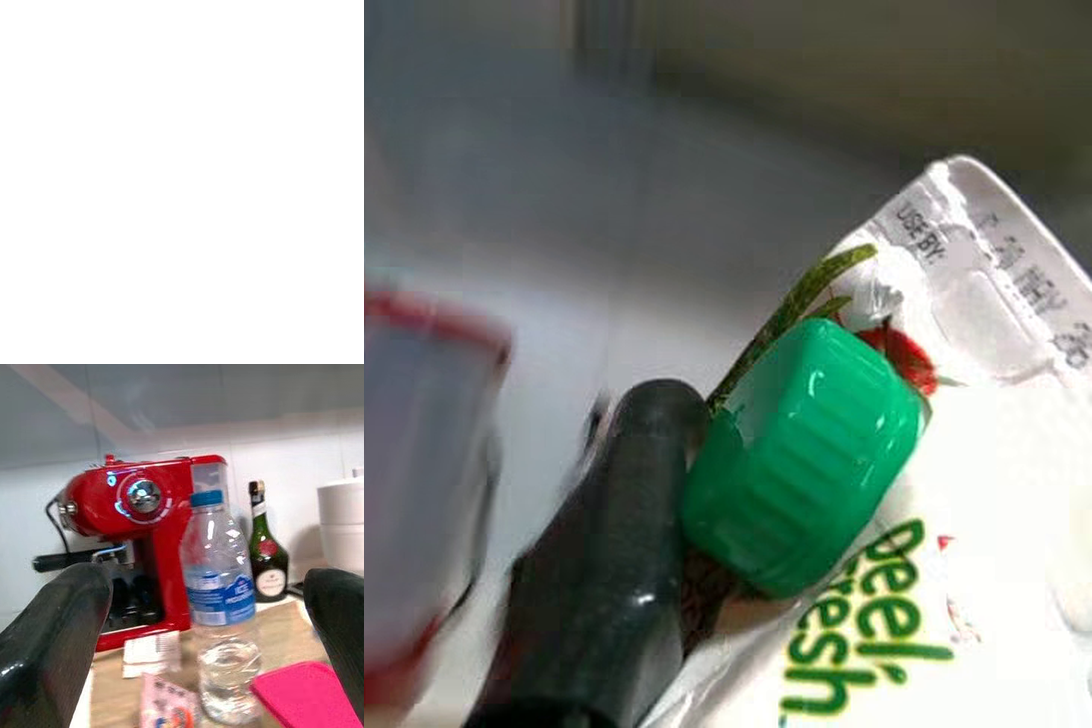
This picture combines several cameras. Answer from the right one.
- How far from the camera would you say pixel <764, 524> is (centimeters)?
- Somewhere near 6.3 cm.
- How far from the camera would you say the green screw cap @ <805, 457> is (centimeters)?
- Looks like 6.2 cm.
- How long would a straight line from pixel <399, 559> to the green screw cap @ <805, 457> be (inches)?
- ~15.5 in
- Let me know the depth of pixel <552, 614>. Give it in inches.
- That's 2.6 in.
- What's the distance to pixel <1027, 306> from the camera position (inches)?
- Maybe 2.9 in.
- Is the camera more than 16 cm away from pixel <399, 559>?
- yes
